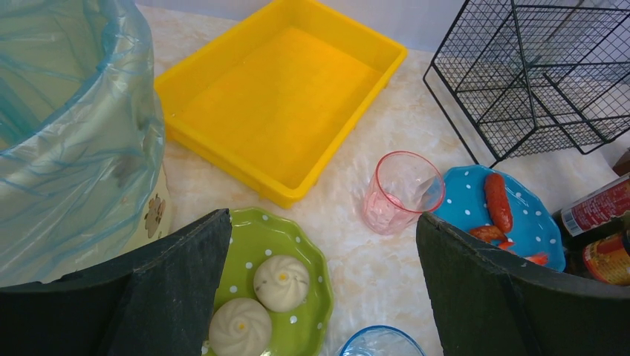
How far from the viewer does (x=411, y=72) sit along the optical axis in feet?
2.05

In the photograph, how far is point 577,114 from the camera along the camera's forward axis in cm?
64.7

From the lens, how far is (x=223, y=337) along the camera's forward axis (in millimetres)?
289

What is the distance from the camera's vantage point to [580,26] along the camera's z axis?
61.2 centimetres

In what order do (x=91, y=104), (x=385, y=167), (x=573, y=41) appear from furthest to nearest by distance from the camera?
(x=573, y=41)
(x=385, y=167)
(x=91, y=104)

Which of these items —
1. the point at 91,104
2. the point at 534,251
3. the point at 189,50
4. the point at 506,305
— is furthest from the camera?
the point at 189,50

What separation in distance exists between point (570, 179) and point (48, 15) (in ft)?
2.38

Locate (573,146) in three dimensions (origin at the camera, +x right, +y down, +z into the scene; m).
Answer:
(0.479, -0.060, 0.598)

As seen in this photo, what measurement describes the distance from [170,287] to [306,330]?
0.908 feet

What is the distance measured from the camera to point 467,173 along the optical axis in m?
0.49

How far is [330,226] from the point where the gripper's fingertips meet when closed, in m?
0.27

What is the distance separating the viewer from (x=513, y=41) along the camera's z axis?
65.9 centimetres

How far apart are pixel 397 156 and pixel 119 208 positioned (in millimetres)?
290

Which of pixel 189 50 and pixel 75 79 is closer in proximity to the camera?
pixel 75 79

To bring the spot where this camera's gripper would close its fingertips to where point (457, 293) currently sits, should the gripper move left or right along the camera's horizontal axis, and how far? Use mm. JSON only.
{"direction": "right", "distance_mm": 44}

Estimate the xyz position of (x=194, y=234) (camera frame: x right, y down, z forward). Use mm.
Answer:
(-43, 19, 110)

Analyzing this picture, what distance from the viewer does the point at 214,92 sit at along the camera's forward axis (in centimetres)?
49.4

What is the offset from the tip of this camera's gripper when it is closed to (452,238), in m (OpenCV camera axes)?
(0.045, 0.001, -0.041)

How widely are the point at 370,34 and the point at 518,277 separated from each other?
565 millimetres

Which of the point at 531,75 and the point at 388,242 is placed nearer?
the point at 388,242

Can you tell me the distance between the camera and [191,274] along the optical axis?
0.11 meters

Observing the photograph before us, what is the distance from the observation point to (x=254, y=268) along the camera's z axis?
35.9 centimetres

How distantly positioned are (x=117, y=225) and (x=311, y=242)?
0.690ft

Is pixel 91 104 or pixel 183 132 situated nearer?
pixel 91 104

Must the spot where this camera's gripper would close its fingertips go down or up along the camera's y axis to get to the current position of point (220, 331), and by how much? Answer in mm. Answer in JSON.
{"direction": "down", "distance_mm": 121}

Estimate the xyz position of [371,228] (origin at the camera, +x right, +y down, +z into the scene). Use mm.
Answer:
(67, 66, 419)

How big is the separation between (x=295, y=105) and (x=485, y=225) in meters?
0.33
